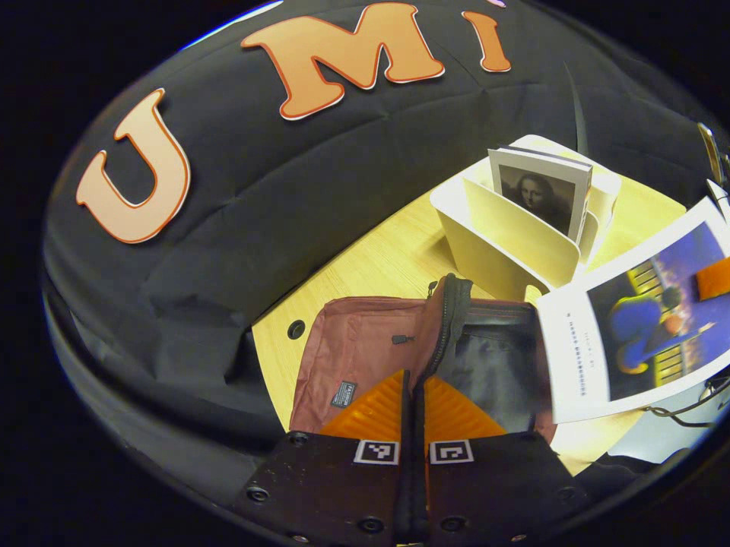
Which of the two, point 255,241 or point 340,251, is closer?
point 255,241

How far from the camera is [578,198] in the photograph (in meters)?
0.216

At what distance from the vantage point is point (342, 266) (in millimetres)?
624

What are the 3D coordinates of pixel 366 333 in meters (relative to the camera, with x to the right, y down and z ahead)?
(0.000, 0.110, 0.382)

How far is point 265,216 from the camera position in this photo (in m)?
0.444

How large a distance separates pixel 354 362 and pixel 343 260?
13.36 inches

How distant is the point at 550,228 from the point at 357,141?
0.379 metres

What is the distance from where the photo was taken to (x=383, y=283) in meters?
0.533

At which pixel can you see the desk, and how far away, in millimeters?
[375,265], 576 millimeters

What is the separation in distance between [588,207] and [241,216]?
0.662m

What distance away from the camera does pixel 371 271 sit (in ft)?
1.873

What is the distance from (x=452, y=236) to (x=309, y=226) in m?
0.302

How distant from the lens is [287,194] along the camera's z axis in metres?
0.434

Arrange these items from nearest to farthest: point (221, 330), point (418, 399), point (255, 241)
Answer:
point (418, 399)
point (255, 241)
point (221, 330)

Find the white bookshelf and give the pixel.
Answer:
(504,243)

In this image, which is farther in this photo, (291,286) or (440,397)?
(291,286)

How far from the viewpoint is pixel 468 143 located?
49.1cm

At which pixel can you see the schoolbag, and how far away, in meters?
[375,353], 0.361 meters

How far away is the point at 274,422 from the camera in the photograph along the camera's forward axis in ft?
1.767

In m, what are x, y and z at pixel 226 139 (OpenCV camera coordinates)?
(-0.243, -0.248, 0.296)
